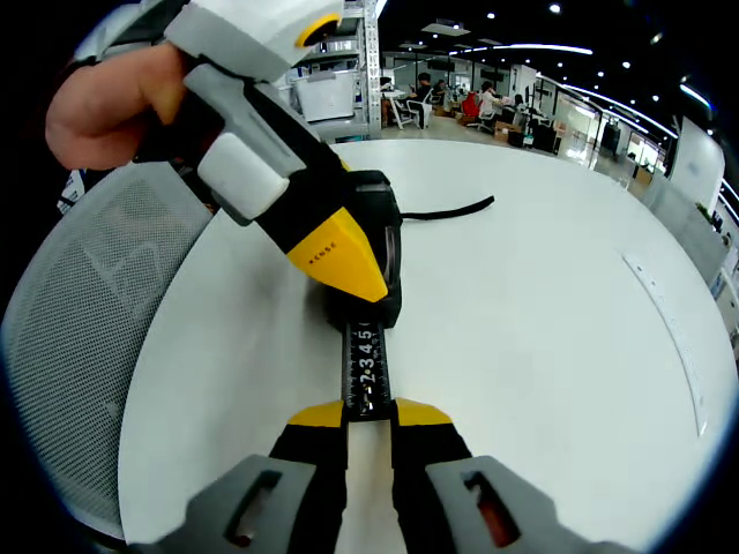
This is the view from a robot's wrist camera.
The 3D distance between the surface at (520, 379) and the blade at pixel (365, 367) comes to 3.9 inches.
Along the camera's viewing axis, the blade at pixel (365, 367) is 4.8 inches out.
A straight line from the surface at (559, 357) to the surface at (445, 364) would be 3.6 inches long.
From the lens, the surface at (445, 364) is about 5.6 inches away.
